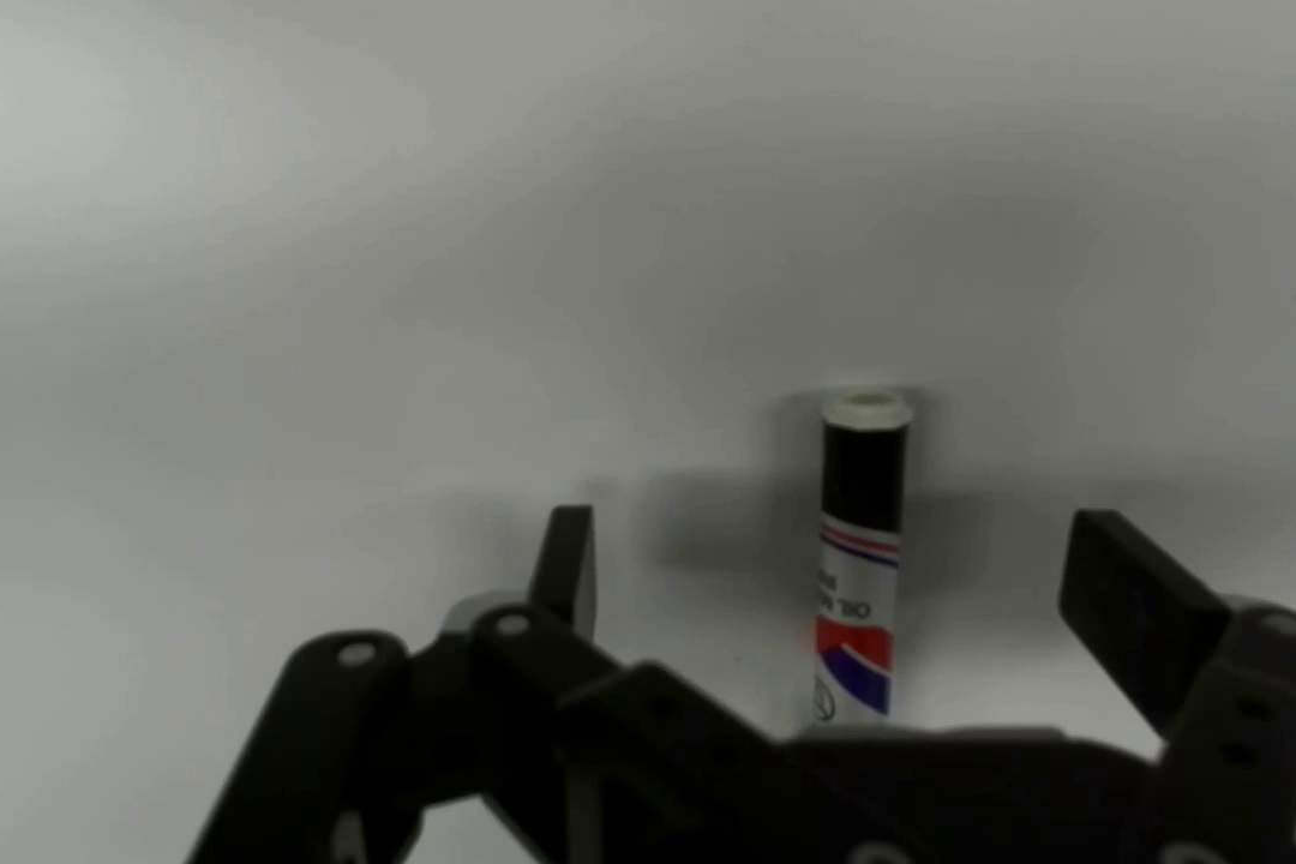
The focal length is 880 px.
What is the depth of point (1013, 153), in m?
0.158
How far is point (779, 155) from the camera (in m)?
0.159
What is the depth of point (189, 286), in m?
0.169
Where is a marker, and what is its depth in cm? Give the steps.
Position in the image: (865, 415)
Endpoints: (820, 556), (899, 558)
Apparent size = √((899 − 820)² + (558 − 556)²) = 79 px
Physical size ≈ 1.5 cm
Depth = focal length × physical size ÷ apparent size = 880 × 1.5 ÷ 79 = 16.7 cm
